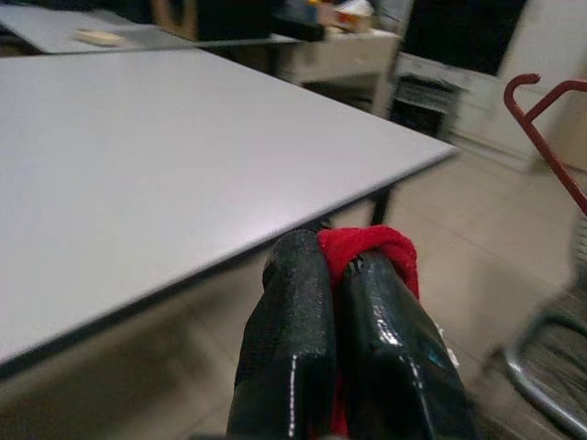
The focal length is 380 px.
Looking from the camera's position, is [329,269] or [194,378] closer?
[329,269]

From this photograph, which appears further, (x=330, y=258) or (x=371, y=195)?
(x=371, y=195)

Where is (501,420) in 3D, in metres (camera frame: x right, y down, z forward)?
(0.283, 0.275, 0.517)

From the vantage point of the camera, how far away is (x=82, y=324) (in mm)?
217

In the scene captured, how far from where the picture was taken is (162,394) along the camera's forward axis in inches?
33.44

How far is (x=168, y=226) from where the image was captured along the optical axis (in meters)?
0.30

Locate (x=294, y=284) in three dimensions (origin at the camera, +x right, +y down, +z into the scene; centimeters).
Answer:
(0.0, 1.1, 6.8)

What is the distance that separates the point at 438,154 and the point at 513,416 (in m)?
0.37

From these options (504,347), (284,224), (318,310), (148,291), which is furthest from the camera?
(504,347)

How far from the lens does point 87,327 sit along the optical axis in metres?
0.22

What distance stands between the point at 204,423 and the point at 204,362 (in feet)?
0.50

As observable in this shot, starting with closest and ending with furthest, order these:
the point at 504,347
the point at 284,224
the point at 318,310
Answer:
the point at 318,310 → the point at 284,224 → the point at 504,347

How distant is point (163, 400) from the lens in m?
0.84

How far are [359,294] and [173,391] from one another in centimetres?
92.6

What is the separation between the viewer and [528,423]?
49.3cm

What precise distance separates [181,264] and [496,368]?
56.0 cm

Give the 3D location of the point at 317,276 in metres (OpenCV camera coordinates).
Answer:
(0.004, 0.010, 0.070)

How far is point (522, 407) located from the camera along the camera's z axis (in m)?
0.51

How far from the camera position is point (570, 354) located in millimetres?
577

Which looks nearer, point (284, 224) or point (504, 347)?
point (284, 224)

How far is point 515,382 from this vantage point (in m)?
0.55

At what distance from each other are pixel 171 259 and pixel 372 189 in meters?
0.23
